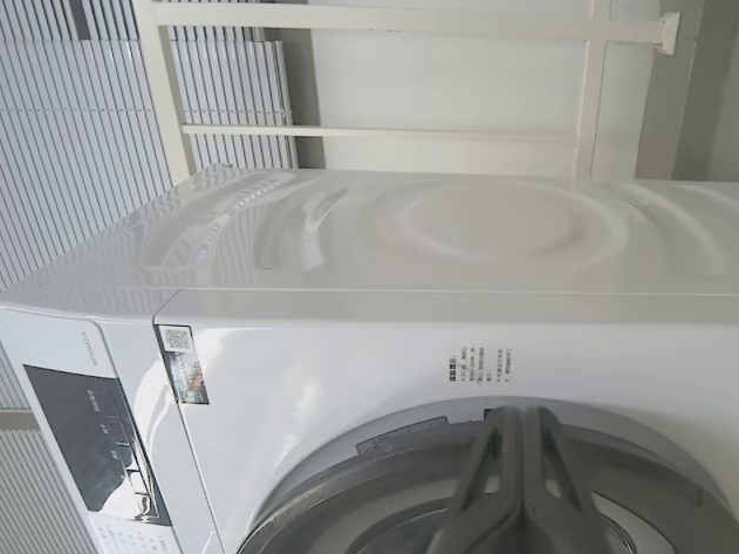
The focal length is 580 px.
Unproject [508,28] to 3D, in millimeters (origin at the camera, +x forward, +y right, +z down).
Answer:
(973, 233, -420)

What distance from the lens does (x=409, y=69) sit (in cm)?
107.7

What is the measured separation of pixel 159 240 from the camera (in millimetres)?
563

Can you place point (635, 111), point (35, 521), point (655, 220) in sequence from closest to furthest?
point (655, 220) < point (635, 111) < point (35, 521)

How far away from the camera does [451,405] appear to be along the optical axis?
0.409m

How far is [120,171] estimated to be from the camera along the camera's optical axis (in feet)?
4.132

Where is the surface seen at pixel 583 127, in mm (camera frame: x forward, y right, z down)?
(978, 373, -267)

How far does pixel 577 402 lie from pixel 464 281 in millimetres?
126

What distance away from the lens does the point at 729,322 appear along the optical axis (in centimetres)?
35.4

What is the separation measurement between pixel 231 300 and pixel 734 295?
0.376 metres

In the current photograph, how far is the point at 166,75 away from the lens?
1.044m

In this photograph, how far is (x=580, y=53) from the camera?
3.288 feet

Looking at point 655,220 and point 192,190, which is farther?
point 192,190

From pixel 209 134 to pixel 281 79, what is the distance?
6.55 inches

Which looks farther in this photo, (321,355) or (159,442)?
(159,442)

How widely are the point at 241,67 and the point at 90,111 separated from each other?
312 millimetres

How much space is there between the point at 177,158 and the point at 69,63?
292 millimetres

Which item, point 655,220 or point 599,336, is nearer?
point 599,336

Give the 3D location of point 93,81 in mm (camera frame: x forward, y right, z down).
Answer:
(1198, -493, -353)

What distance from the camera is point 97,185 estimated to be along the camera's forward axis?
4.200ft

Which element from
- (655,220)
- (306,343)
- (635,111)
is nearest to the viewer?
(306,343)

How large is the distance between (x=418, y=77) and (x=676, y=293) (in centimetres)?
78.5

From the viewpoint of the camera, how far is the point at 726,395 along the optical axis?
372 millimetres
